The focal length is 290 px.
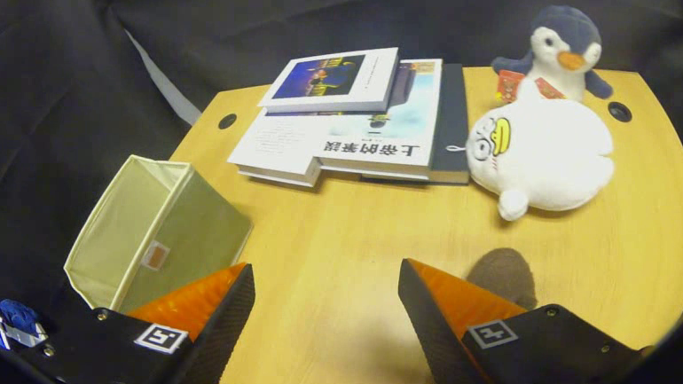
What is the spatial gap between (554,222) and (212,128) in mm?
767

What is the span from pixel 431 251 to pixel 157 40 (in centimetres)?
103.4

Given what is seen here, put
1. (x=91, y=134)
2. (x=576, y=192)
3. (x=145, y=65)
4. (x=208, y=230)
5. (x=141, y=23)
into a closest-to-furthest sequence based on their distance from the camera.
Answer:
(x=576, y=192) < (x=208, y=230) < (x=141, y=23) < (x=91, y=134) < (x=145, y=65)

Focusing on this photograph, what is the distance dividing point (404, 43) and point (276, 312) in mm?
641

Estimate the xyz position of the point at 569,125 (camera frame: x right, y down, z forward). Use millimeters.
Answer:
(262, -74, 250)

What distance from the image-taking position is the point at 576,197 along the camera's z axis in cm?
25.5

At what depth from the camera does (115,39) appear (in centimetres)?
65.7

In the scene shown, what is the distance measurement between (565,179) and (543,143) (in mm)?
54

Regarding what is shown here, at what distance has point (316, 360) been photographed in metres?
0.311

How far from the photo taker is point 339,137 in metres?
0.416

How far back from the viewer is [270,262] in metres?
0.416

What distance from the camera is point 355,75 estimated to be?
0.444m

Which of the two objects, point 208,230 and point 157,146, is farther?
point 157,146

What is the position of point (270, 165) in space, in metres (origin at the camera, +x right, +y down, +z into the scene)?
(-0.106, -0.045, 0.428)

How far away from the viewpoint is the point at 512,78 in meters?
0.334

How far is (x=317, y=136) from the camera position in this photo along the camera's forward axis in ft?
1.415

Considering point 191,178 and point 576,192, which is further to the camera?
point 191,178

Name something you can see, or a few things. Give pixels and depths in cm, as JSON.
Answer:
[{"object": "wooden table", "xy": [372, 319], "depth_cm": 32.8}, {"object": "penguin plush", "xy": [563, 53], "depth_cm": 23.3}, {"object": "white plush toy", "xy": [541, 155], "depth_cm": 26.5}, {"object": "cream fabric storage box", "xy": [155, 235], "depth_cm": 28.2}]
